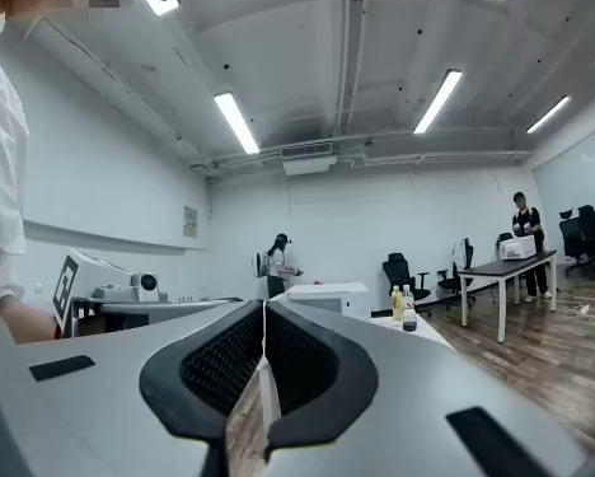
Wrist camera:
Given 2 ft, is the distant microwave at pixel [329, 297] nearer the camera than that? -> Nope.
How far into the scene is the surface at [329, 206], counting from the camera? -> Around 11.7 ft.
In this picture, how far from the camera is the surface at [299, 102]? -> Around 7.6 ft.
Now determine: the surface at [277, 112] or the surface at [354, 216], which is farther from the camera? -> The surface at [354, 216].
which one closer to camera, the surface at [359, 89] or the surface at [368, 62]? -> The surface at [368, 62].
